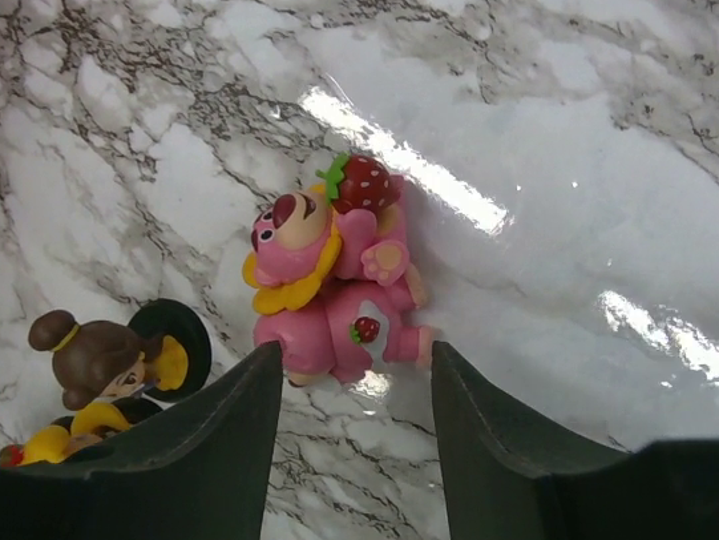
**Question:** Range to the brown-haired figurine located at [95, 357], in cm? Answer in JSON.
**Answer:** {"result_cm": 18.5}

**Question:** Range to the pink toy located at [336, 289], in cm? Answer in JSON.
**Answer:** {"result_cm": 18.5}

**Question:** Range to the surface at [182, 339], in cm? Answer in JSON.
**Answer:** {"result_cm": 22.8}

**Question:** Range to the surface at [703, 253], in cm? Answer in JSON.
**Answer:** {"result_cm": 16.7}

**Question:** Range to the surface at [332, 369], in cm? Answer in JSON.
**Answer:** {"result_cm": 18.9}

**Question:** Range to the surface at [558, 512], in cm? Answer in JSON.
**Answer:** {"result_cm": 4.8}

